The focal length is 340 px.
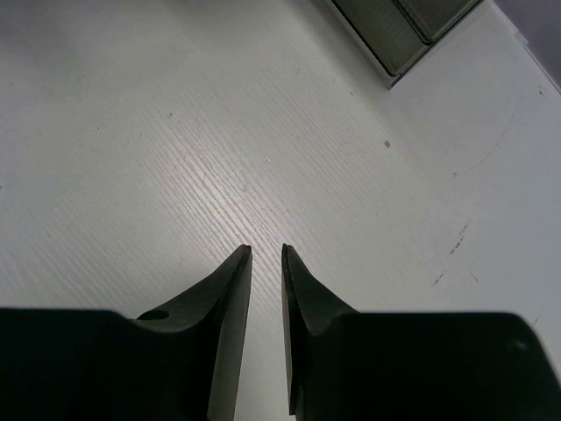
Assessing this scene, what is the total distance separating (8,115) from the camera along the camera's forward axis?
0.781 feet

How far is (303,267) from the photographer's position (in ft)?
0.38

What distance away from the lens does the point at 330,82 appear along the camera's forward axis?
30.5 centimetres

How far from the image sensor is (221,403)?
0.07 meters

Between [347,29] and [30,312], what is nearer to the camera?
[30,312]

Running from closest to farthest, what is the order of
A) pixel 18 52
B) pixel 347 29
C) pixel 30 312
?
pixel 30 312
pixel 18 52
pixel 347 29

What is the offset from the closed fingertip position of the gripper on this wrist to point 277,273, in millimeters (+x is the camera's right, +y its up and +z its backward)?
(4, -28, -116)

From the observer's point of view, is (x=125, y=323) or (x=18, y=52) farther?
(x=18, y=52)

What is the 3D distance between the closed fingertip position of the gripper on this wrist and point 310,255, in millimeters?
129

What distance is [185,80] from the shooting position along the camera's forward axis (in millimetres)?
273

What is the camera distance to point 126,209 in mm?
247

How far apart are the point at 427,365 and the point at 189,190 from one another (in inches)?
9.65

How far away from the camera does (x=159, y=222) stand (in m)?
0.25

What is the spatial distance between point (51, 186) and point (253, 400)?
20.8cm

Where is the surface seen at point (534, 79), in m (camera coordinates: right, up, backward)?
(0.274, 0.148, -0.368)

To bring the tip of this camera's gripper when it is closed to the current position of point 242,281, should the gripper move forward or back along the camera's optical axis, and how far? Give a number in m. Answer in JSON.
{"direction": "back", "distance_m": 0.044}

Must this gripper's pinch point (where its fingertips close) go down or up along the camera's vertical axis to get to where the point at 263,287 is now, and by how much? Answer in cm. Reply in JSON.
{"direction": "down", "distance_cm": 3.8}

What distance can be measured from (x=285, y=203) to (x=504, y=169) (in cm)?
22.9

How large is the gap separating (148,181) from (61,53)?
0.384 feet

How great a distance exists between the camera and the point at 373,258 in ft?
0.94

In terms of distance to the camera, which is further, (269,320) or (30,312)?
(269,320)

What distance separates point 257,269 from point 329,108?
0.501 ft

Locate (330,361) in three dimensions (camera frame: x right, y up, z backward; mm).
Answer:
(5, -15, -35)

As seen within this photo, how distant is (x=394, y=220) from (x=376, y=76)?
0.14 meters

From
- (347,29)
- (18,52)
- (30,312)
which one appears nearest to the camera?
(30,312)

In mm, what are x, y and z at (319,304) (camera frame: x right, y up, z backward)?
(10, -22, -85)

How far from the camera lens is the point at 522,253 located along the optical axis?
325mm
